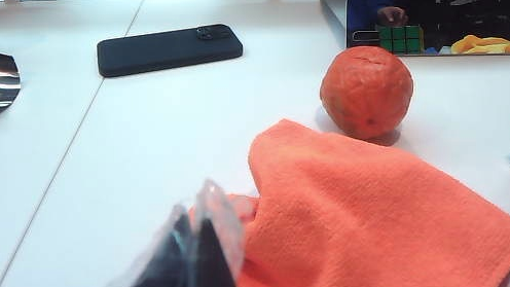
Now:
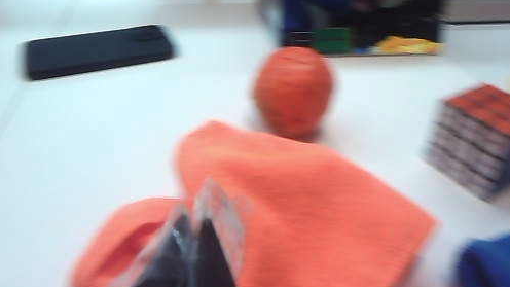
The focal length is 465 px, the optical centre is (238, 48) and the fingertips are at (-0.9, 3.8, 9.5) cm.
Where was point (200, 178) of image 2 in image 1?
[277, 178]
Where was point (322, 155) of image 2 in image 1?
[403, 159]
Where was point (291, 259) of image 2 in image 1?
[374, 266]
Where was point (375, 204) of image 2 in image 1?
[465, 213]
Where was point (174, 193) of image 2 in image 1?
[248, 192]
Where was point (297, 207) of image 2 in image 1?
[379, 212]
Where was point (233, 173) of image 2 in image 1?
[310, 174]
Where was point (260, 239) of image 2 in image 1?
[341, 242]
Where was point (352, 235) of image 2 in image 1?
[440, 244]
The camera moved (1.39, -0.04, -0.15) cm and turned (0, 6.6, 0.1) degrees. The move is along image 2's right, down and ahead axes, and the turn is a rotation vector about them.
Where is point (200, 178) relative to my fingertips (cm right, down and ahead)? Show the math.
Match in image 1: (277, 178)
Lens distortion: small
Corrected for the turn = (277, 178) rotated by (0, -6.6, -0.1) degrees = (224, 178)
Shift in x = 224 − 200 = 24 px
Pixels from centre = 224 − 238 = -14 px
Depth = (focal length × move right − pixels from centre × move ahead) ÷ shift = (465 × 1.39 − (-14) × (-0.15)) ÷ 24 = (646.35 − 2.1) ÷ 24 = 644.25 ÷ 24 = 26.8 cm
Right of the camera = (x − centre x) × depth ÷ focal length = (200 − 238) × 26.8 ÷ 465 = -2.2 cm
Down from the camera = (y − centre y) × depth ÷ focal length = (178 − 48) × 26.8 ÷ 465 = 7.5 cm
From the fingertips = (right, down, depth) − fingertips = (-2.2, 7.5, 26.8) − (-0.9, 3.8, 9.5) = (-1.3, 3.7, 17.3) cm
Is that point where the fingertips would close? no
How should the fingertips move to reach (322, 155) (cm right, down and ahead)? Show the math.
Match in image 1: (403, 159)
Lens distortion: small
Corrected for the turn = (403, 159) rotated by (0, -6.6, -0.1) degrees = (345, 155)
Shift in x = 345 − 322 = 23 px
Pixels from centre = 345 − 238 = 107 px
Depth = (focal length × move right − pixels from centre × move ahead) ÷ shift = (465 × 1.39 − 107 × (-0.15)) ÷ 23 = (646.35 − (-16.05)) ÷ 23 = 662.4 ÷ 23 = 28.8 cm
Right of the camera = (x − centre x) × depth ÷ focal length = (322 − 238) × 28.8 ÷ 465 = 5.2 cm
Down from the camera = (y − centre y) × depth ÷ focal length = (155 − 48) × 28.8 ÷ 465 = 6.6 cm
From the fingertips = (right, down, depth) − fingertips = (5.2, 6.6, 28.8) − (-0.9, 3.8, 9.5) = (6.1, 2.8, 19.3) cm
Is that point where the fingertips would close? no
